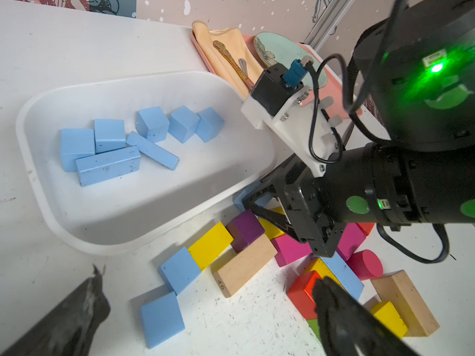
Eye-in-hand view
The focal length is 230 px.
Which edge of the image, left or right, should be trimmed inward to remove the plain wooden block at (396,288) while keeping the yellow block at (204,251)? right
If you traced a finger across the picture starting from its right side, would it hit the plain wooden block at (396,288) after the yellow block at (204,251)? no
